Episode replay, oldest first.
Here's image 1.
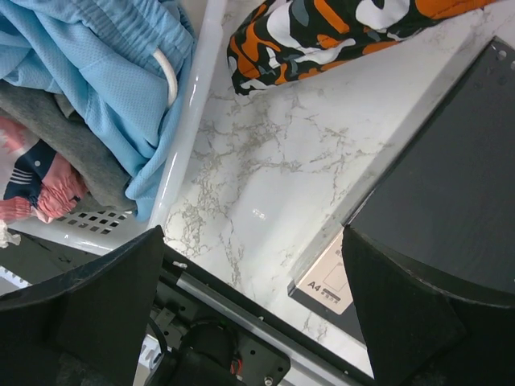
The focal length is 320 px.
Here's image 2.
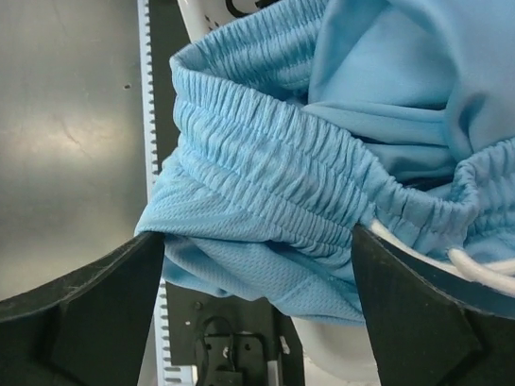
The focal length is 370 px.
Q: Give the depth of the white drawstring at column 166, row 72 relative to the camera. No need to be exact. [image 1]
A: Approximately 21 centimeters.
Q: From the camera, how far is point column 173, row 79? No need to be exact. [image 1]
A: Approximately 21 centimeters.
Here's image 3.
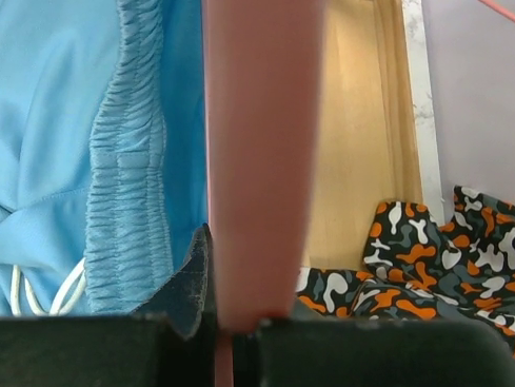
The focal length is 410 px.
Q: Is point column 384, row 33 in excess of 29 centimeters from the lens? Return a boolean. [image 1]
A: False
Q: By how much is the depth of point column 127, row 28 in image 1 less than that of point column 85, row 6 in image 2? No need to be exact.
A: 22 centimeters.
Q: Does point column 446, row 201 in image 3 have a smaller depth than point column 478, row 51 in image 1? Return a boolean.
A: False
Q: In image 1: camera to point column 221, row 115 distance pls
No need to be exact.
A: Approximately 34 centimeters.
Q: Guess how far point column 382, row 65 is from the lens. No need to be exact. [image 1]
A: Approximately 33 centimeters.
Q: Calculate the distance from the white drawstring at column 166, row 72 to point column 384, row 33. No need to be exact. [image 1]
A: Approximately 14 centimeters.
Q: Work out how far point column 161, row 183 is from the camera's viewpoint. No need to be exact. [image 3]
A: Approximately 20 centimeters.
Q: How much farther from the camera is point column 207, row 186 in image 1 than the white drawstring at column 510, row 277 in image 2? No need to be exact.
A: 24 centimeters.
